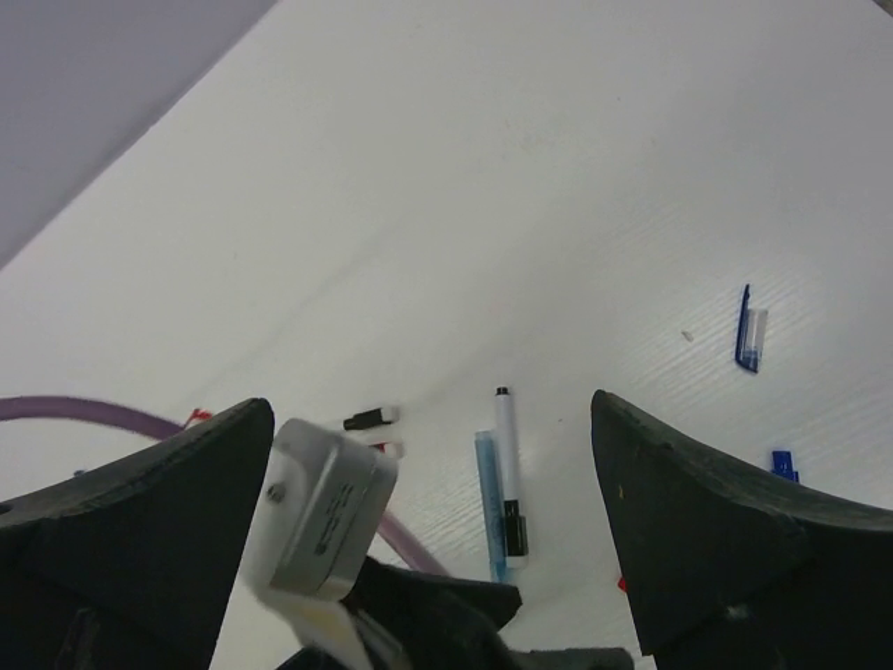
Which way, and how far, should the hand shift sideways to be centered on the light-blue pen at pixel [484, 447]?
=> Looks like 0.029 m to the right.
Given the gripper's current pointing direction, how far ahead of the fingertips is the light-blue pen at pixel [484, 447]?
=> Close to 0.093 m.
